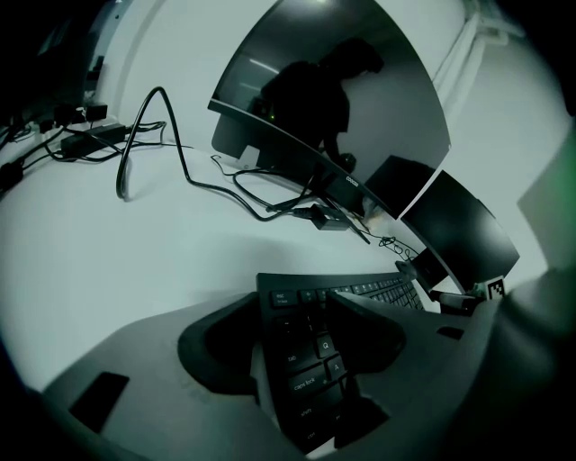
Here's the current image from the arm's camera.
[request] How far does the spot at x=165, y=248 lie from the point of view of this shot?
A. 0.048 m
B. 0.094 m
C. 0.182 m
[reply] B. 0.094 m
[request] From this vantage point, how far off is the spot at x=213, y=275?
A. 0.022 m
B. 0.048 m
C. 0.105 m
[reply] C. 0.105 m
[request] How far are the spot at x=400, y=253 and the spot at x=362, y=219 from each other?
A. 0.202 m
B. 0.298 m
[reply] B. 0.298 m
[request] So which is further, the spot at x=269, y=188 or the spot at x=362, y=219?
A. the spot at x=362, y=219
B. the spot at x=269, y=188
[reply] A. the spot at x=362, y=219
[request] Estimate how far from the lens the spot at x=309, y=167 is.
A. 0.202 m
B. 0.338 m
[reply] B. 0.338 m
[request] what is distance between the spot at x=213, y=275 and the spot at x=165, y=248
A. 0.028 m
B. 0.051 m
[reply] B. 0.051 m
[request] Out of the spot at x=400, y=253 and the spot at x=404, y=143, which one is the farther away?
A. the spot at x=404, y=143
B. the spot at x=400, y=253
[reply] B. the spot at x=400, y=253
